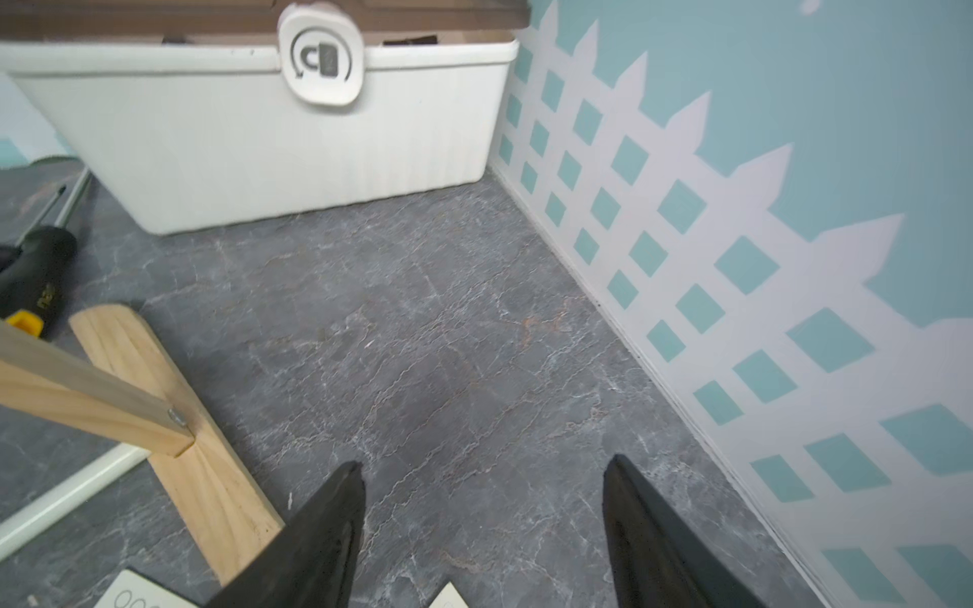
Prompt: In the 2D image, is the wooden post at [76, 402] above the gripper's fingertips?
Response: Yes.

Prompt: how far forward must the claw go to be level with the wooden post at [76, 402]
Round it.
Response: The wooden post at [76, 402]: 4 cm.

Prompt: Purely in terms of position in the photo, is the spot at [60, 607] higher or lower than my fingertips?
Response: In the photo, the spot at [60, 607] appears lower than the fingertips.

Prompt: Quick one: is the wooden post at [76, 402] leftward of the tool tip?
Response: Yes.

